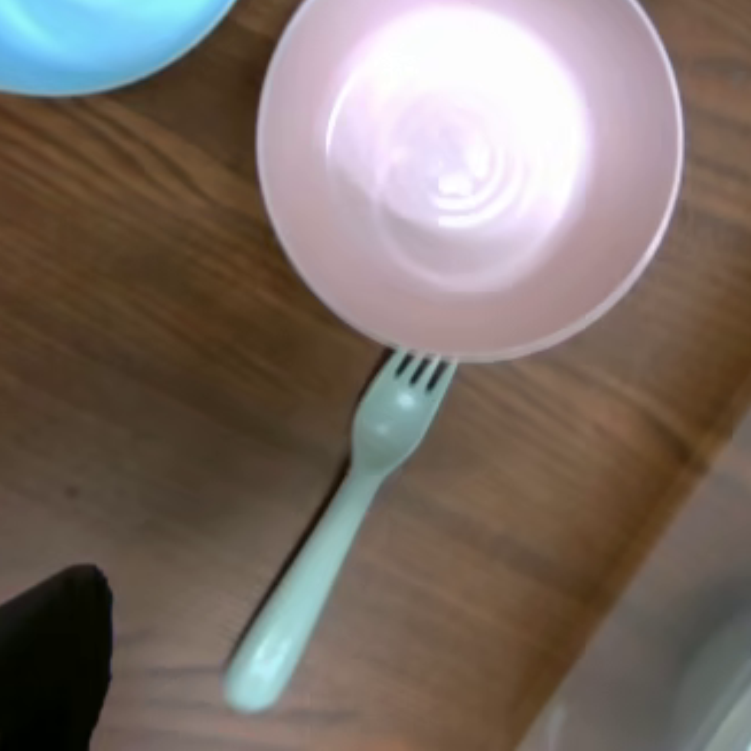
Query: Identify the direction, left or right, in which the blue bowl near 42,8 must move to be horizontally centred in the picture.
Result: Right.
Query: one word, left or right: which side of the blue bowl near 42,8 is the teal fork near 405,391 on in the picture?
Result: Right.
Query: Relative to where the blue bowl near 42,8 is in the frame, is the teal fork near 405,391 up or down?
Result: Down.
